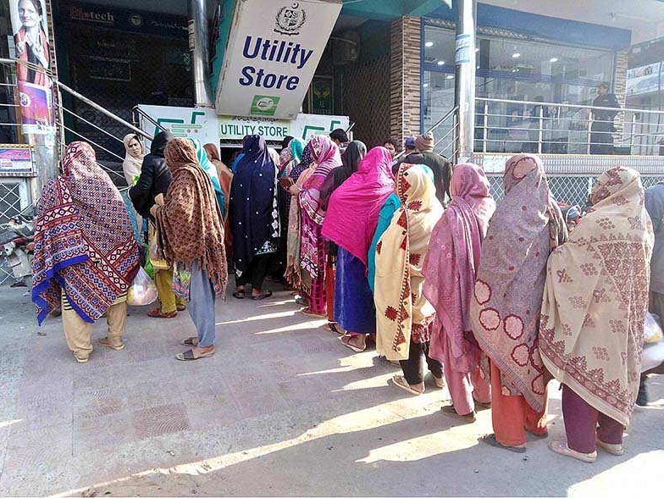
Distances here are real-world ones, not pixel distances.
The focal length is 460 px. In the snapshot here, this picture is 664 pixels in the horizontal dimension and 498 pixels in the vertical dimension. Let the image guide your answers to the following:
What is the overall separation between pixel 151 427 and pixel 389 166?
2260 mm

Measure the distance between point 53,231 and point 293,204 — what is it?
80.1 inches

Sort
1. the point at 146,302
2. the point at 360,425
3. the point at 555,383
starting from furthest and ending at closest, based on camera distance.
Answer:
the point at 146,302 → the point at 555,383 → the point at 360,425

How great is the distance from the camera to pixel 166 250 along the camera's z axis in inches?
129

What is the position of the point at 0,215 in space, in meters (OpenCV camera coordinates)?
(-3.66, -0.37, 5.11)

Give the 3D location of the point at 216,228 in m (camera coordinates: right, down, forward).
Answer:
(-0.81, -0.15, 3.26)

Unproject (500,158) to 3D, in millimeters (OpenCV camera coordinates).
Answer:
(2690, -1438, 7397)

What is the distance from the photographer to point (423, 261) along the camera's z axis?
104 inches

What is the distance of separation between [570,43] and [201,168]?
10.1m

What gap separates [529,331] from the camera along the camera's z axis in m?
2.19

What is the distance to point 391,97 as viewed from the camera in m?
8.40

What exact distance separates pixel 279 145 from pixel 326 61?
331 cm

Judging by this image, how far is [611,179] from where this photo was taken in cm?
211

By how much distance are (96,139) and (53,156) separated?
13.7 ft

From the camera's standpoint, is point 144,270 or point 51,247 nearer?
point 51,247

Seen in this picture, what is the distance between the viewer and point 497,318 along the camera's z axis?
7.24 feet

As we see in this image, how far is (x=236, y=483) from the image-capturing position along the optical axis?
2.07m

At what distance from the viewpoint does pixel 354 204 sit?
320 centimetres

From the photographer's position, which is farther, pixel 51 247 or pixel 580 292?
pixel 51 247

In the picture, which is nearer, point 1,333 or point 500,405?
point 500,405

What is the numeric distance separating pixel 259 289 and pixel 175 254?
1.83 m

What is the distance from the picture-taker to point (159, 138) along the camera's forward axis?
3784mm

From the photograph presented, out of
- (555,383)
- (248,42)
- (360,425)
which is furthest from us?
(248,42)
